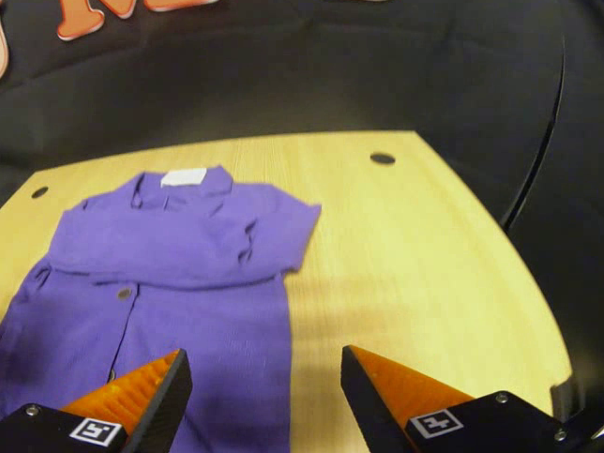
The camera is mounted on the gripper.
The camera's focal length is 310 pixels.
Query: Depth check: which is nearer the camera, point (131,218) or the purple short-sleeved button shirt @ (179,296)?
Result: The purple short-sleeved button shirt @ (179,296) is in front.
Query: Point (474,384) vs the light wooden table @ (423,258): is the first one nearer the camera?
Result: yes
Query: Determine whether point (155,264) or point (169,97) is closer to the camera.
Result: Point (155,264), it seems.
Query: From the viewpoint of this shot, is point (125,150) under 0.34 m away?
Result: no
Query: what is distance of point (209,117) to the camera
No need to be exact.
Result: I'd estimate 0.62 m.
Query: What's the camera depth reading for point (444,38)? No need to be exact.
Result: Somewhere near 0.46 m.
